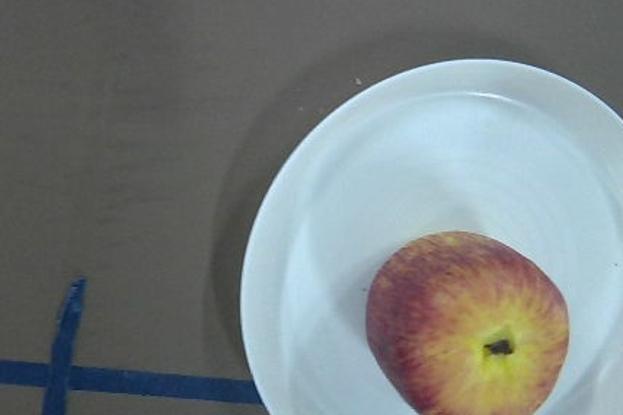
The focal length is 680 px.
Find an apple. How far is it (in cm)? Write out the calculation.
Position in the image: (469, 335)
Endpoints: (393, 254), (541, 403)
Apparent span = sqrt((541 - 393)^2 + (403 - 254)^2) = 210 px
Physical span ≈ 7.1 cm
Depth = focal length * physical span / apparent span = 680 * 7.1 / 210 = 23.0 cm
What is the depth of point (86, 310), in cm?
26.8
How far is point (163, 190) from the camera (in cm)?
26.9
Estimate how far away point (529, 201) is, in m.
0.280
